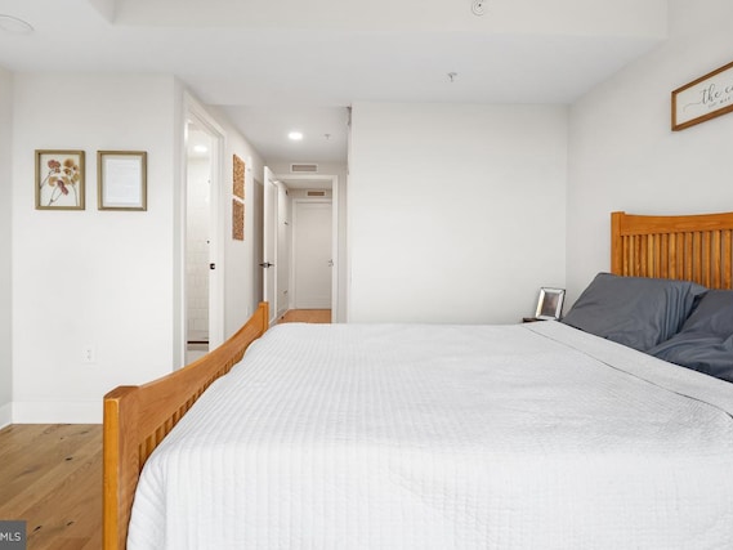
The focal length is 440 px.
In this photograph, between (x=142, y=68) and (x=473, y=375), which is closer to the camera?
(x=473, y=375)

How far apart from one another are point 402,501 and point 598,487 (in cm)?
38

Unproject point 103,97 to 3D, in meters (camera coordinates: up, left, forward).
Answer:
(1.14, 1.69, 2.79)

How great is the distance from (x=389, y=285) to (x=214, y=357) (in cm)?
207

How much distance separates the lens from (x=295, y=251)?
817 cm

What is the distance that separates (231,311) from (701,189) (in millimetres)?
3618

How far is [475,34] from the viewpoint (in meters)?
2.33

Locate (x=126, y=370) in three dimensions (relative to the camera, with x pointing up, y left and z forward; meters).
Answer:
(-0.63, 1.58, 2.86)

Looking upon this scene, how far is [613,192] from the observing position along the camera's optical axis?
9.37ft

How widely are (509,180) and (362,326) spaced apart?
1843mm

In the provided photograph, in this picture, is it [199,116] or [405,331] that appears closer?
[405,331]

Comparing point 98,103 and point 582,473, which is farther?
point 98,103

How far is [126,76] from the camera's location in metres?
2.79

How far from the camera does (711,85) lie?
2105mm

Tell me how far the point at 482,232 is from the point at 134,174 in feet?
8.13

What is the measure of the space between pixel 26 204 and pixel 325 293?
5746mm

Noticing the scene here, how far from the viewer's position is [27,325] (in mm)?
2777

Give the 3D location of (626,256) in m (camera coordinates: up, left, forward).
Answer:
(0.10, -1.48, 2.59)

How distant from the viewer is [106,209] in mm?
2788

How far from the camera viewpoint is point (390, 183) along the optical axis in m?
3.38

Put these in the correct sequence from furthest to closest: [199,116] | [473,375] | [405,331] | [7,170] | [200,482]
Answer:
[199,116] → [7,170] → [405,331] → [473,375] → [200,482]

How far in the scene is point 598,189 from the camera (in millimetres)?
3022

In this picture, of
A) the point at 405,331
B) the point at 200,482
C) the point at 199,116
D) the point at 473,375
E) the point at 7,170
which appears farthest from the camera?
the point at 199,116
